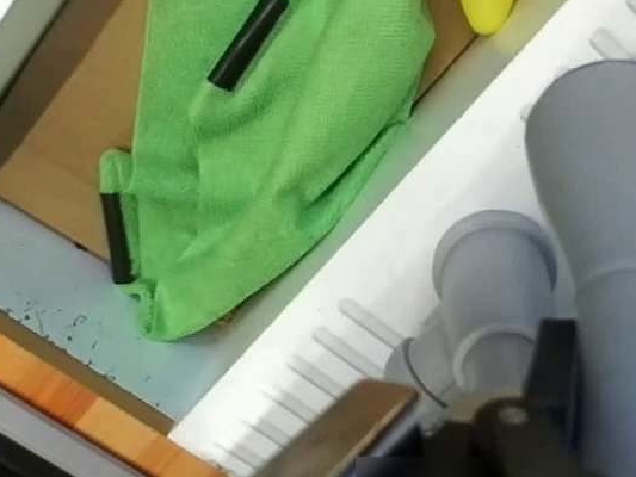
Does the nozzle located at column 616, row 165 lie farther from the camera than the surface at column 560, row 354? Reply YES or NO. YES
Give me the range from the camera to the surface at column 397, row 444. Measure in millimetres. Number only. 115
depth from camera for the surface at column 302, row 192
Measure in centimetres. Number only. 39.5
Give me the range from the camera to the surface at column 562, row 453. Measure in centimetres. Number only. 10.6
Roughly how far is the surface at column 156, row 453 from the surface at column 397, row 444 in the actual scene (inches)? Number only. 12.6
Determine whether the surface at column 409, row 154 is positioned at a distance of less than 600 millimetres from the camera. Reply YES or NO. YES
